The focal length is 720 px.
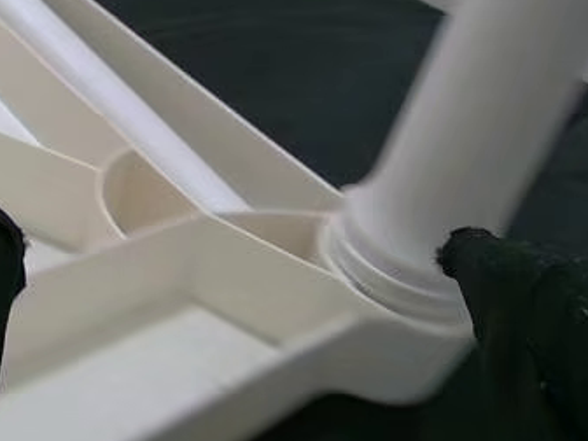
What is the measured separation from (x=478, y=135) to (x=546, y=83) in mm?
24

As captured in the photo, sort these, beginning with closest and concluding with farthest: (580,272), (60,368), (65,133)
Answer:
(580,272) < (60,368) < (65,133)

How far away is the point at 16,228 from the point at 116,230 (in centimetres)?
14.5

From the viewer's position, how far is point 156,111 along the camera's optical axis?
30.0 cm

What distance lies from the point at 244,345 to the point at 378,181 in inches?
2.71

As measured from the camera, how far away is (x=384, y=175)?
239 mm

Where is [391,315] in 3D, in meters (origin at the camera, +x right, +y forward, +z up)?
(0.029, 0.233, -0.029)

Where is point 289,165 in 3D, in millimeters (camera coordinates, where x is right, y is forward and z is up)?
(-2, 278, 21)

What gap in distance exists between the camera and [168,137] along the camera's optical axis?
283 mm

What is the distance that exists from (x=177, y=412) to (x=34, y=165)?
0.109 metres

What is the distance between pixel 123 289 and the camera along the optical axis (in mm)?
219

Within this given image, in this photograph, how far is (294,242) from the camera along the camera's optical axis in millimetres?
252

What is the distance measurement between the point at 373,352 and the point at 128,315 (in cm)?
7.8

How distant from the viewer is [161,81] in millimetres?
305

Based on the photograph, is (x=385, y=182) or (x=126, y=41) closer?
(x=385, y=182)

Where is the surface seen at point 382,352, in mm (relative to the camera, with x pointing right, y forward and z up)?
(27, 237, -41)

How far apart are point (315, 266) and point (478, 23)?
0.294 feet

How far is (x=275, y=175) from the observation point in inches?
10.96

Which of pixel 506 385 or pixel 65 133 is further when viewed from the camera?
pixel 65 133

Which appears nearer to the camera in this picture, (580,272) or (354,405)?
(580,272)

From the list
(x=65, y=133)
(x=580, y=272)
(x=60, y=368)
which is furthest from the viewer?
(x=65, y=133)

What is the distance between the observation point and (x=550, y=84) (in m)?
0.214

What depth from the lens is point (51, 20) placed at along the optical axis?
0.319 metres
